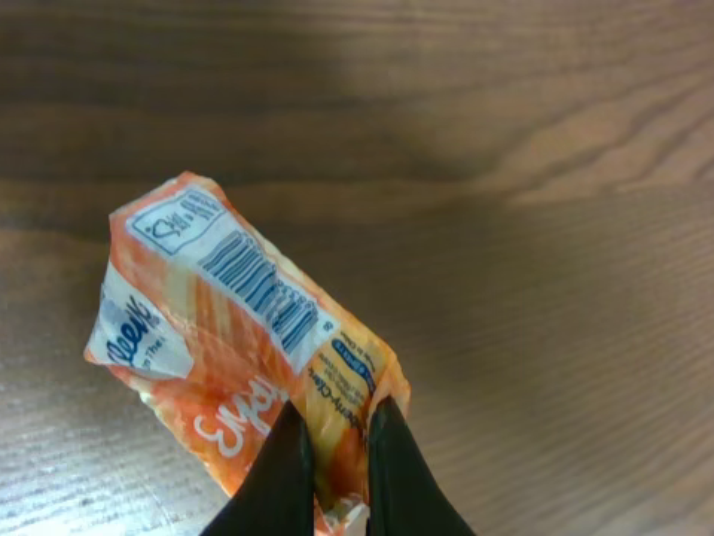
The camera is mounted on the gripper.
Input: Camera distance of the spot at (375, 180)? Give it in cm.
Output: 19.3 cm or so.
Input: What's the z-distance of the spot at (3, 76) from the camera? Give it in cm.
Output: Somewhere near 14.1 cm.
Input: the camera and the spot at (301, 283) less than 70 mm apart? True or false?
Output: False.
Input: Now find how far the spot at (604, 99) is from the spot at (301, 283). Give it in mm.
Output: Roughly 235 mm.
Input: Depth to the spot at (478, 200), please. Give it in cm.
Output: 21.5 cm or so.
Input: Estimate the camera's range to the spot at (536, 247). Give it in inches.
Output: It's roughly 8.9 in from the lens.
